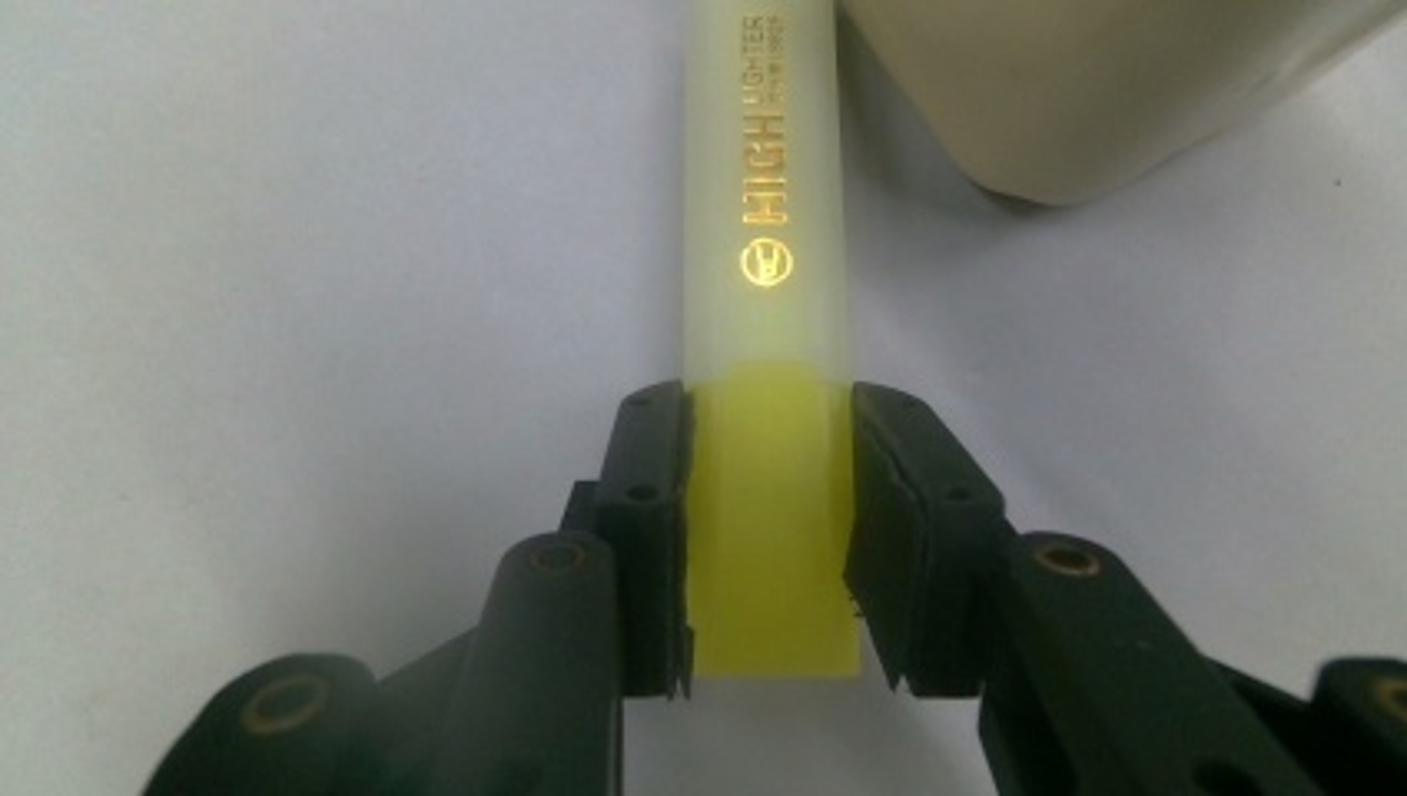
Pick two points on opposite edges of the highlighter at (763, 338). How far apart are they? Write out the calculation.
Actual size ≈ 2.0 cm
Edge pixels: (684, 339), (847, 337)
Apparent size = √((847 - 684)² + (339 - 337)²) = 163 px
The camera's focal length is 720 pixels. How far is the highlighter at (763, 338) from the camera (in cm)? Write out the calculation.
Distance = focal length · actual size / apparent size = 720 · 2.0 / 163 = 8.8 cm
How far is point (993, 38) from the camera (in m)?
0.103
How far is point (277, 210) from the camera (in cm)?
13.3
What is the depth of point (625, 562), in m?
0.071
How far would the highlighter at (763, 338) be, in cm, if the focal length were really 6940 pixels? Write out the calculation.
Distance = focal length · actual size / apparent size = 6940 · 2.0 / 163 = 85.2 cm
